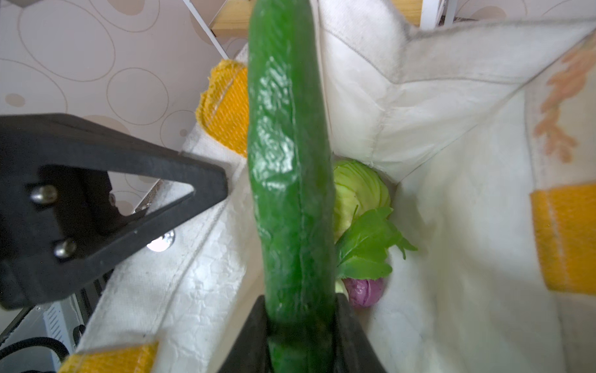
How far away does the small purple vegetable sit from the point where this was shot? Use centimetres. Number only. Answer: 19.7
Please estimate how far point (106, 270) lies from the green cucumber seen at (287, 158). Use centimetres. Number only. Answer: 9.7
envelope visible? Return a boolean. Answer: false
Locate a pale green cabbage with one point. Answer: (358, 187)
